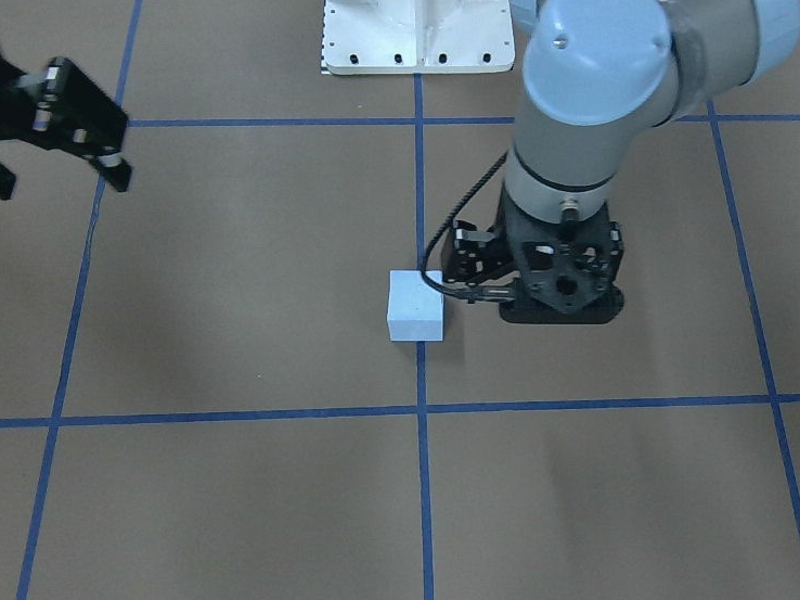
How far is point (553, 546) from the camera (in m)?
0.781
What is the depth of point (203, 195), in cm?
93.1
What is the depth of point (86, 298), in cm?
87.3
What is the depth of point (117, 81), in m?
1.001
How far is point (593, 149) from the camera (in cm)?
44.7
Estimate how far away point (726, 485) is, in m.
0.814
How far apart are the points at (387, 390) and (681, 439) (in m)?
0.334
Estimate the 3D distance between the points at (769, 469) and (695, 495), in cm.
8.9
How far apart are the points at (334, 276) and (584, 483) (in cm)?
37.6
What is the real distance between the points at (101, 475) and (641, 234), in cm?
67.7
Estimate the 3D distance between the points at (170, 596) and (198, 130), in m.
0.568
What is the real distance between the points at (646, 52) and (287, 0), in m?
0.825
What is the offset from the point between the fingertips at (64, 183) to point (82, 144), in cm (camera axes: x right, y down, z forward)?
4.3, -1.5, -5.8
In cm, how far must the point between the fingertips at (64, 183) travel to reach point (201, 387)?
34.8
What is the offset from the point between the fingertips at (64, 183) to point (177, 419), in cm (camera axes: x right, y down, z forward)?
-3.2, 20.7, 28.2
